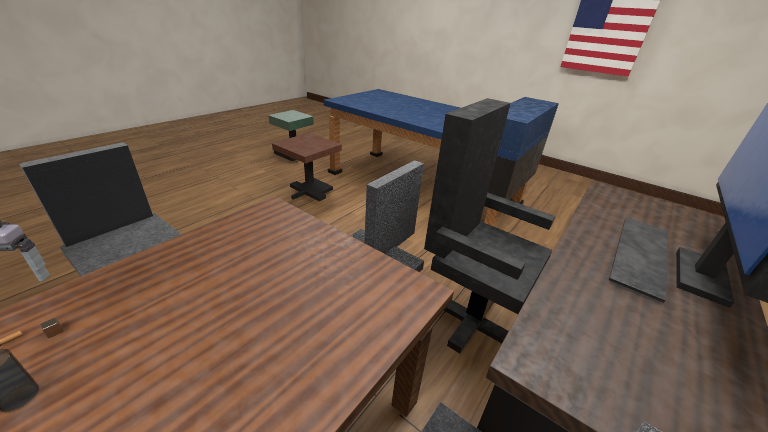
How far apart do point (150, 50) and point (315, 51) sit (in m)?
2.603

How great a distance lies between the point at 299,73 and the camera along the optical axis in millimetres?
6469

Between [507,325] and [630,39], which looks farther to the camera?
[630,39]

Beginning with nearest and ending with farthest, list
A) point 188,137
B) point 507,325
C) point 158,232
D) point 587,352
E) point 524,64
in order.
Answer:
point 587,352
point 158,232
point 507,325
point 524,64
point 188,137

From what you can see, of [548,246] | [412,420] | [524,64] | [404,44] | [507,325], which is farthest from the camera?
[404,44]

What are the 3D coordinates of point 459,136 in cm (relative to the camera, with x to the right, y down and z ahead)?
(30.9, -32.6, 136.5)

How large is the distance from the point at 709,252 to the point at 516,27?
3.651m

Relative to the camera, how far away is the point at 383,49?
522.1cm

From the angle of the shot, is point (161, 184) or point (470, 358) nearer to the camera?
point (470, 358)

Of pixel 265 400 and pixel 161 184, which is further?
pixel 161 184

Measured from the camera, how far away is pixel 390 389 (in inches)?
66.27

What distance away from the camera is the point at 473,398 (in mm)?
1671

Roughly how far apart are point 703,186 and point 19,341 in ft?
16.974

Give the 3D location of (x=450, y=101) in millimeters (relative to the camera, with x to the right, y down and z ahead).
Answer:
(975, -1678, 4884)

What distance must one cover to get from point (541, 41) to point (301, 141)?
3062mm

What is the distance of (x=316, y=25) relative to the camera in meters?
5.840

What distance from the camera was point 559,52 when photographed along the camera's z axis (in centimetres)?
384.7

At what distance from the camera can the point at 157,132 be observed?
4527 mm

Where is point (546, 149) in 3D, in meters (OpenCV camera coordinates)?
(2.117, -0.866, 4.340)

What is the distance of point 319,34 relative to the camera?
587.7 centimetres

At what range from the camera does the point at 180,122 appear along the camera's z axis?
16.190 feet

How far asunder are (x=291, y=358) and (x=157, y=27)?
530.5 centimetres

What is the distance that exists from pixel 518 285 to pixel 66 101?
533.9 cm
